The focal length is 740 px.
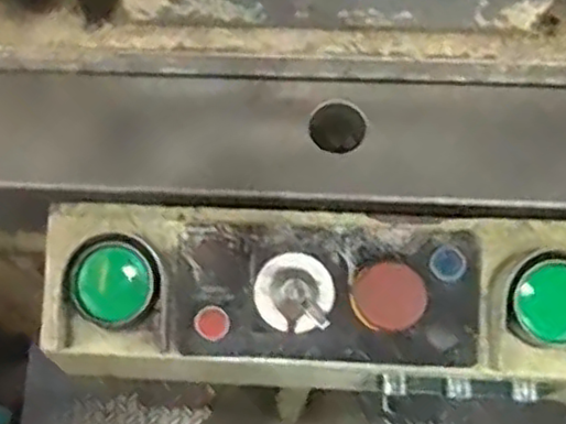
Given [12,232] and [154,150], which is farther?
[12,232]

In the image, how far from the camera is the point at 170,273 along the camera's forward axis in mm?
652

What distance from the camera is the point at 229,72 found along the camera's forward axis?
675 millimetres

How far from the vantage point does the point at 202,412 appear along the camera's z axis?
1.303 m

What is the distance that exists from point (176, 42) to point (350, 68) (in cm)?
15.6

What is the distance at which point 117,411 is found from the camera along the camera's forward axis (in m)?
1.265

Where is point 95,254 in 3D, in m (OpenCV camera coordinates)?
(-0.167, 0.038, 0.649)

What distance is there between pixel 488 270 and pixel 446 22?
0.214m

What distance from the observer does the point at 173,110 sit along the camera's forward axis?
0.684m

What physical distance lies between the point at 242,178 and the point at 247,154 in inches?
0.91

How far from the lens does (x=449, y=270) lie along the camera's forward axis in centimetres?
64.3

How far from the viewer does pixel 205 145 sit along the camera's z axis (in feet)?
2.270

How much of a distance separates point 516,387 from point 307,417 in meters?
0.684

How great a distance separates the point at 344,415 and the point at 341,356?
723mm

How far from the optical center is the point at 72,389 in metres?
1.291

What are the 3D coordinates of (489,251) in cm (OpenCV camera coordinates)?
(17.9, 3.5, 66.7)

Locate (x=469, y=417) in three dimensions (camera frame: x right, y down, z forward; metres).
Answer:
(0.329, 0.365, 1.335)

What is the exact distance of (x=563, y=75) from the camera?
683mm

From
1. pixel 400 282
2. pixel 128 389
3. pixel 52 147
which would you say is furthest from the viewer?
pixel 128 389

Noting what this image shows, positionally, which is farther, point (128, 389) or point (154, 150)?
point (128, 389)

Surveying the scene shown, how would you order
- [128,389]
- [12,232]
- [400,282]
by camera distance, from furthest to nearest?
[128,389] → [12,232] → [400,282]

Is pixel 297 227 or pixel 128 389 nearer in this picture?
pixel 297 227

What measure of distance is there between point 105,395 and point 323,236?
771 mm
